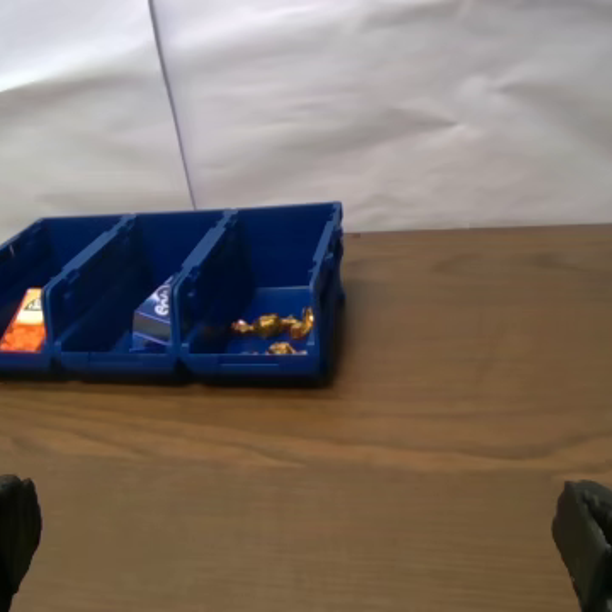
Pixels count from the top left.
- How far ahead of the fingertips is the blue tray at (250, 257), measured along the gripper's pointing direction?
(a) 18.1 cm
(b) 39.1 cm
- (b)
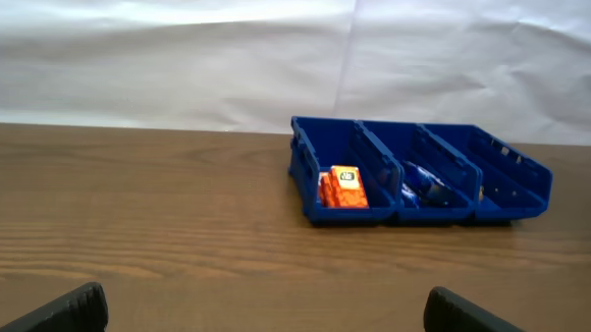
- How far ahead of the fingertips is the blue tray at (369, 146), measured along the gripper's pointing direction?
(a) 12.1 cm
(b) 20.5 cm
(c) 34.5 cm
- (c)
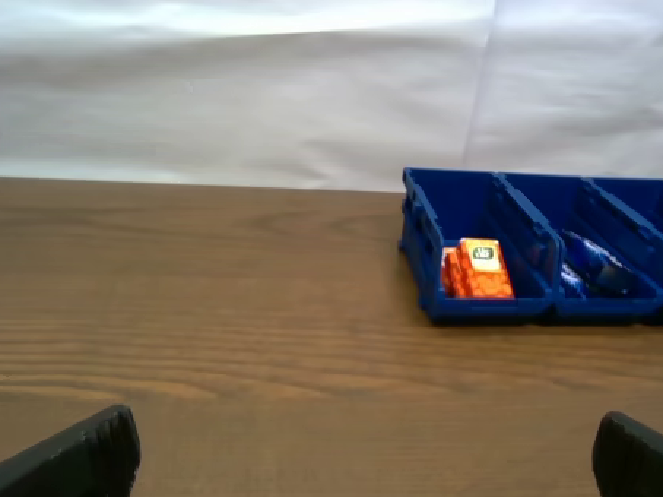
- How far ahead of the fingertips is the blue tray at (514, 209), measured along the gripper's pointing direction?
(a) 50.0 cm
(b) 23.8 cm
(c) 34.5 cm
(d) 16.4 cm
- (c)
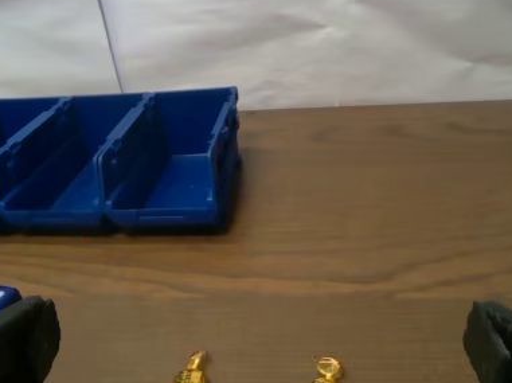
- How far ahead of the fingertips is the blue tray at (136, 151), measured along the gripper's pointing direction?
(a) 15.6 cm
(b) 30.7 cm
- (b)
